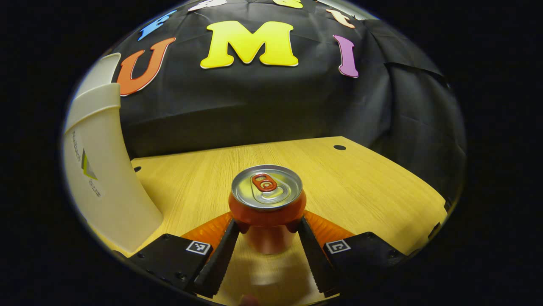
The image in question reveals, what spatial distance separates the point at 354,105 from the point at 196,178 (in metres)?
0.726

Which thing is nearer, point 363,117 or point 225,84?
point 225,84

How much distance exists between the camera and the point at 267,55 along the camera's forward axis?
0.343 m

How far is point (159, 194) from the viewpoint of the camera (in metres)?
0.247

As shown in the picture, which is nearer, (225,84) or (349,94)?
(225,84)

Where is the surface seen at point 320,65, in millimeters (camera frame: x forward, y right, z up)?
(403, 198, 411)

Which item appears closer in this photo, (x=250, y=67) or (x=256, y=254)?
(x=256, y=254)

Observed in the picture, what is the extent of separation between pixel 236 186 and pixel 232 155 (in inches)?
14.83

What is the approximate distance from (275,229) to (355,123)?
0.693m

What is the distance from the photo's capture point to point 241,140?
1.718 feet

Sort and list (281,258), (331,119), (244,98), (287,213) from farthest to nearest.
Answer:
(331,119) > (244,98) > (281,258) > (287,213)

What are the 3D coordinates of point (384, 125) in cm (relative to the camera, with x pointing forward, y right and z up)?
(55.5, 65.0, 20.0)

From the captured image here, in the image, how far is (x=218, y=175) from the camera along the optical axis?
13.48 inches

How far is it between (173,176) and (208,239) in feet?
1.148

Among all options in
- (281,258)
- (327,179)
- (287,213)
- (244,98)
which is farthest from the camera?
(244,98)

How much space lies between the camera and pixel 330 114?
535 mm

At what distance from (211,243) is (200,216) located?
173 millimetres

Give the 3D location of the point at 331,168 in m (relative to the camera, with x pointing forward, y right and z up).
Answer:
(0.360, 0.174, -0.041)

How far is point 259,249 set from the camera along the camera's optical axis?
4.66 inches

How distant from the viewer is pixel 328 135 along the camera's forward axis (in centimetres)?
60.2

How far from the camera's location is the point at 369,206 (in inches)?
8.24

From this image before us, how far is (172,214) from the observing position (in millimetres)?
197
